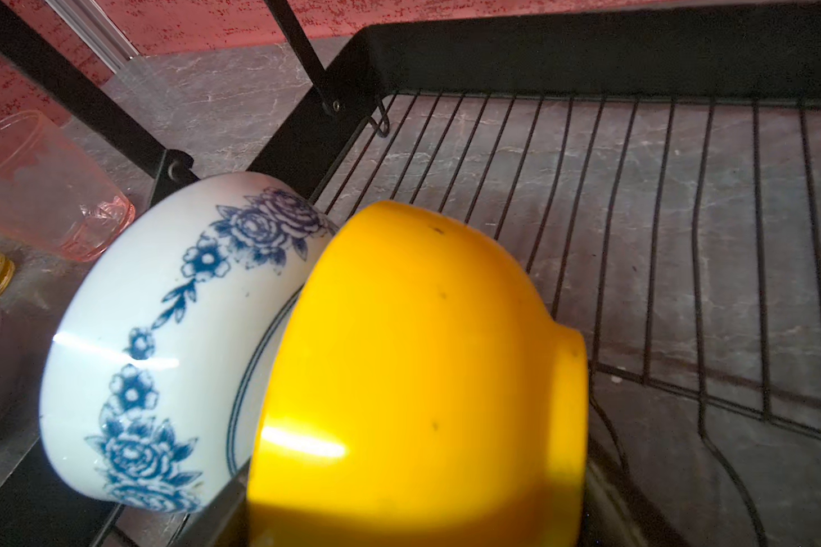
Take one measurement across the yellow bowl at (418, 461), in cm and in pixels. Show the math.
Real size ≈ 6.5 cm
Opposite edges: (267, 392), (586, 392)
Apparent size = 586 − 267 = 319 px
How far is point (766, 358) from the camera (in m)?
0.150
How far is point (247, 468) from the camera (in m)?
0.081
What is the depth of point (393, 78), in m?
0.272
